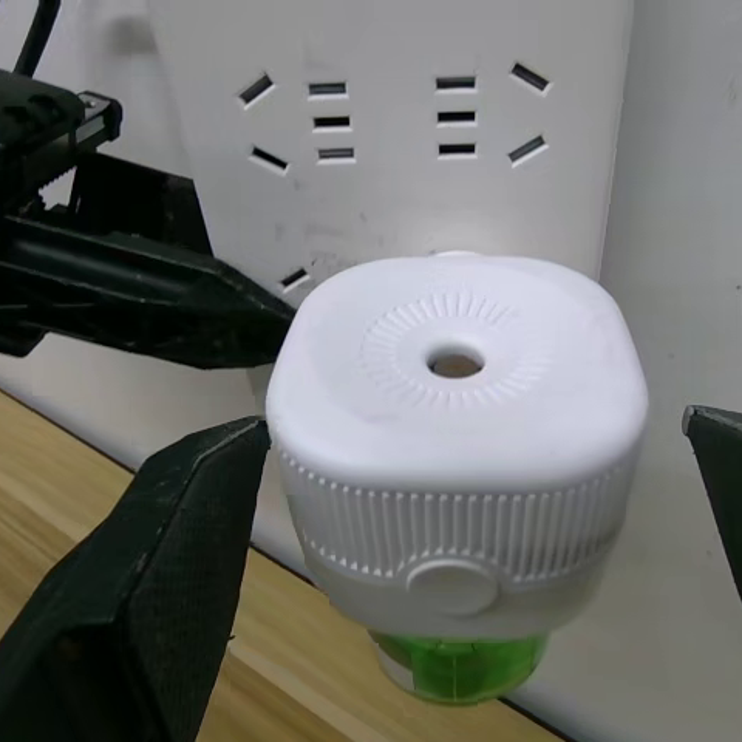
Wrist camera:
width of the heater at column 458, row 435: 5.5 cm.
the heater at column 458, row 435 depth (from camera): 8.4 cm.
